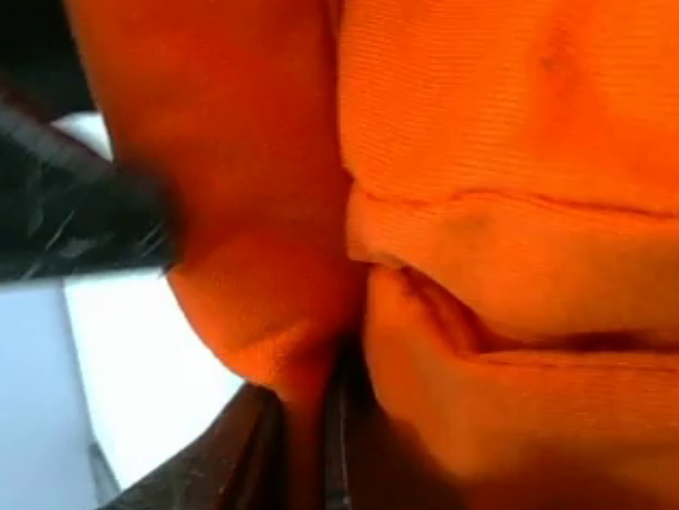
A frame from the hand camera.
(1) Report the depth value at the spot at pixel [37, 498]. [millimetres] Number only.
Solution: 586
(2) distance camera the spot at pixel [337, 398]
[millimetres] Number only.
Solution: 123
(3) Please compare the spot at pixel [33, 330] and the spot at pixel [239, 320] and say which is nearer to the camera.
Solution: spot at pixel [239, 320]
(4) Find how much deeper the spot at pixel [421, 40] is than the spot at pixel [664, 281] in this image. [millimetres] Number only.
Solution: 25
